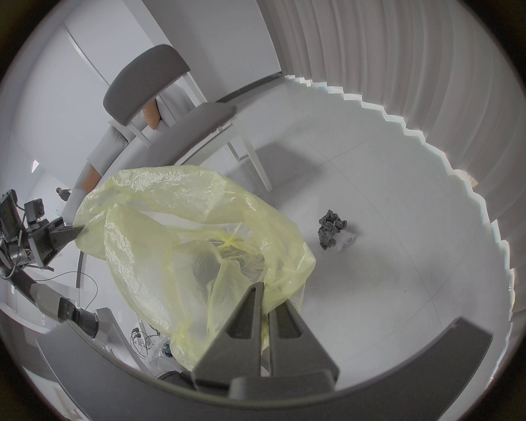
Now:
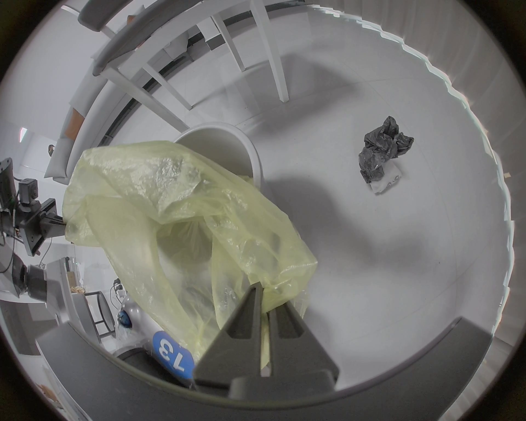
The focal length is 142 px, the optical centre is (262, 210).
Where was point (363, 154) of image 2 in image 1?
[319, 232]
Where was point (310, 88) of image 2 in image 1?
[287, 177]
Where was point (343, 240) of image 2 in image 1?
[317, 289]
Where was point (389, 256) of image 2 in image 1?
[355, 294]
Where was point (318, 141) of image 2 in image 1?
[293, 221]
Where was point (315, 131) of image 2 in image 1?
[291, 214]
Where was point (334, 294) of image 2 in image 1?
[317, 327]
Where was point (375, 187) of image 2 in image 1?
[334, 250]
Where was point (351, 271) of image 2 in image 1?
[326, 309]
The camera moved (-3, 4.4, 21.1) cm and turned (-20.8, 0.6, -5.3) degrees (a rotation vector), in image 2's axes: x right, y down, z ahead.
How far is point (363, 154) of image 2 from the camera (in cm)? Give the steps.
Match in image 1: (319, 232)
Lens distortion: too large to triangulate
Estimated depth ~ 25.6 cm
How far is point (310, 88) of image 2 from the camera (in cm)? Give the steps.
Match in image 1: (287, 177)
Lens distortion: too large to triangulate
Estimated depth ~ 41.3 cm
